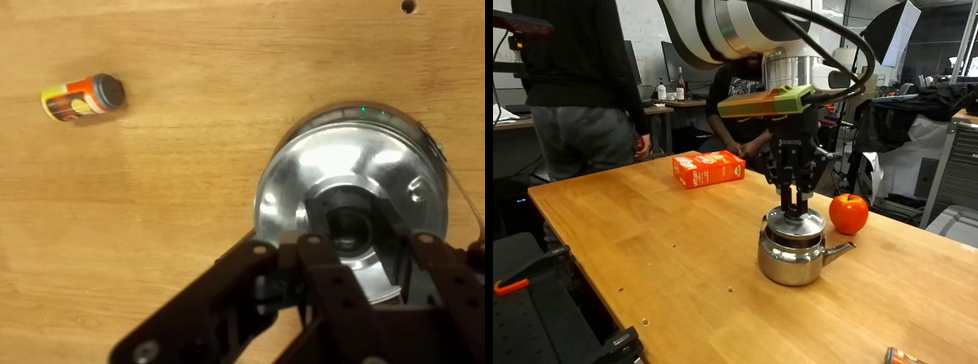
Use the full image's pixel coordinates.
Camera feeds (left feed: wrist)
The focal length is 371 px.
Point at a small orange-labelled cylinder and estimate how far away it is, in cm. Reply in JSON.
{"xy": [83, 98], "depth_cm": 28.0}
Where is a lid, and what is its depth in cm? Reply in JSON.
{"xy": [338, 153], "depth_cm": 18.0}
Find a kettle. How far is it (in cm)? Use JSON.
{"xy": [366, 114], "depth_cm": 18.4}
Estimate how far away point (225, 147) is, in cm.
30.1
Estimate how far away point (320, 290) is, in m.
0.092
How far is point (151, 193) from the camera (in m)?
0.326
